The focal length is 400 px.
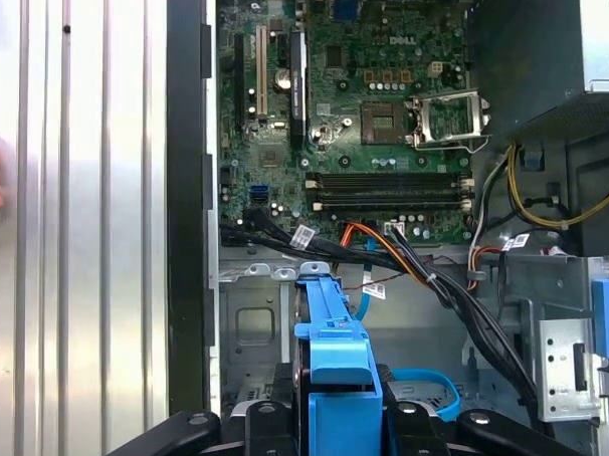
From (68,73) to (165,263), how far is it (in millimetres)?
292

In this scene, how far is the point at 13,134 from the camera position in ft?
1.268

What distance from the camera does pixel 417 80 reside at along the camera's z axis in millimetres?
394

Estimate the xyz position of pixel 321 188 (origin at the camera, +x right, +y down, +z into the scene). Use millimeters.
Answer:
(15, -37, 370)

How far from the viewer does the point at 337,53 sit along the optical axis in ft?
1.282

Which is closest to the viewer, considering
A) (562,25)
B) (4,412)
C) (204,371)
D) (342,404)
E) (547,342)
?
(342,404)

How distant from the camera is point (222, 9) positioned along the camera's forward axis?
0.387 meters

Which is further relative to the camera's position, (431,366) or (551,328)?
(431,366)

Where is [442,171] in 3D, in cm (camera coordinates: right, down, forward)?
(13.6, -5.6, 39.1)

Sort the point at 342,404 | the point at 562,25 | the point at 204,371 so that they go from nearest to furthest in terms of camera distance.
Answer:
the point at 342,404 → the point at 204,371 → the point at 562,25

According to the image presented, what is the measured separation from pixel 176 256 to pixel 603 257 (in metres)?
0.257

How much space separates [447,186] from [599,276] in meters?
0.162

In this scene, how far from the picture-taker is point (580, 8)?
25.6 cm

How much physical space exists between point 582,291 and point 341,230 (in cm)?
19.4

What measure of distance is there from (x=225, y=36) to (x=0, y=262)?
30.6 cm

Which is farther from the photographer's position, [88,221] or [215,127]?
[88,221]

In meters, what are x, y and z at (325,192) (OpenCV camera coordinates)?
(0.019, -0.033, 0.372)

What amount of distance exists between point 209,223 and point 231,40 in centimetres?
24.0

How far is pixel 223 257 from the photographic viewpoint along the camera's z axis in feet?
1.230

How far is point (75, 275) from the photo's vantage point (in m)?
0.380

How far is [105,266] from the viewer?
0.382m

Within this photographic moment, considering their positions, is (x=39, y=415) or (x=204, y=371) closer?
(x=204, y=371)

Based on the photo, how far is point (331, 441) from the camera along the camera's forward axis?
11.5 centimetres
